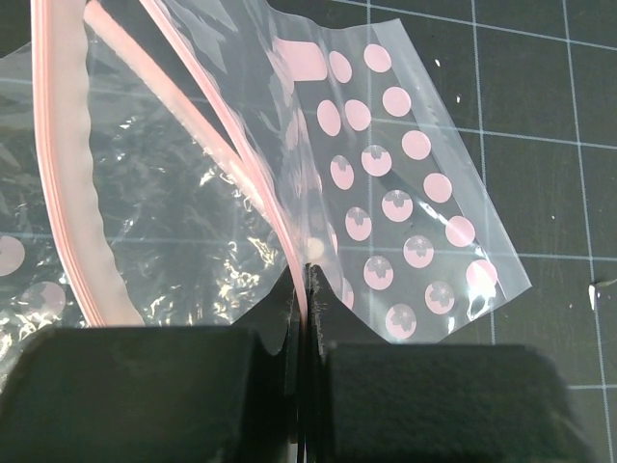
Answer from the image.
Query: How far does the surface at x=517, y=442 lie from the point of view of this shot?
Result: 0.030 meters.
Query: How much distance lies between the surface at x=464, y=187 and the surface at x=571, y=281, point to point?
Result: 0.126 meters.
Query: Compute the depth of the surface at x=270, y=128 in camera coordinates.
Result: 0.300 meters.
